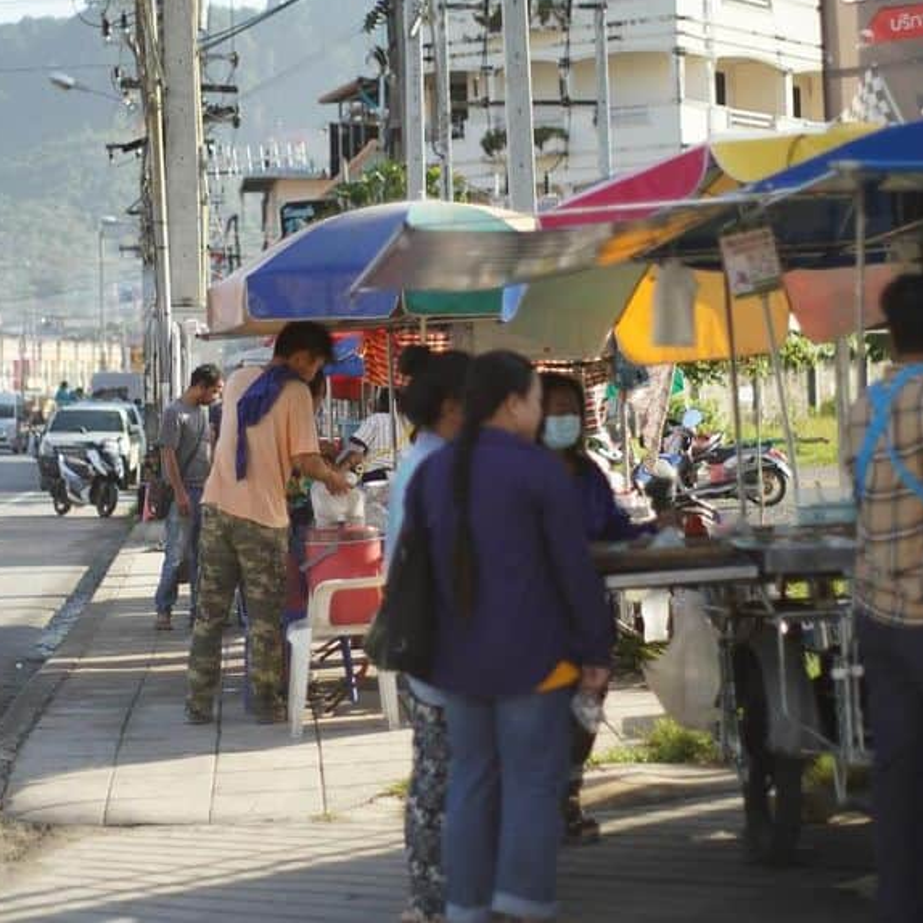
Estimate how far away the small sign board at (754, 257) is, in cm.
791.0
